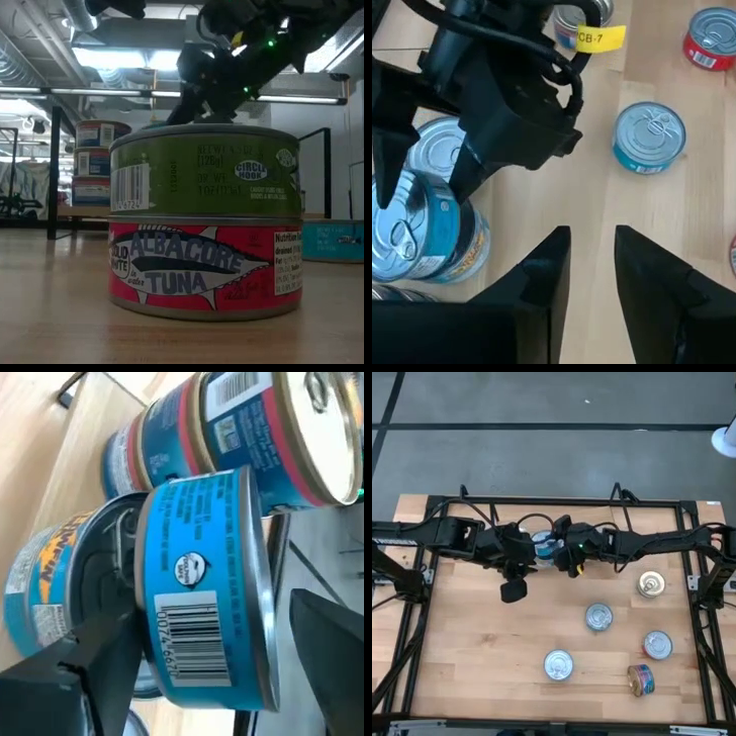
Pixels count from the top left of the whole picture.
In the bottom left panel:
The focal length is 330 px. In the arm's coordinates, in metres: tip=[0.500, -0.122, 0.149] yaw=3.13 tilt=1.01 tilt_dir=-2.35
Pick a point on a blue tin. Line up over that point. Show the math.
Blue tin: pixel (203, 588)
Where the gripper would land: (20, 628)
Gap right in the picture ≈ -0.019 m (measured parallel to the ground, though from here the point appears right of the landing spot)
Gap up in the picture ≈ 0.003 m
Picture right, in the arm's axes = (cos(yaw), sin(yaw)) = (cos(3.13), sin(3.13)) = (-1.000, 0.012)
Picture up, in the arm's axes = (-sin(yaw), cos(yaw)) = (-0.012, -1.000)
Move = gap right × picture right + gap up × picture up = -0.019 × (-1.000, 0.012) + 0.003 × (-0.012, -1.000) = (0.019, -0.003) m
Target = tip + move = (0.500, -0.122) + (0.019, -0.003) = (0.519, -0.125) m
Length of the move = √(0.019² + (-0.003)²) = 0.019 m
Lined up before moving (within 0.02 m)? 0.019 < 0.02, so yes
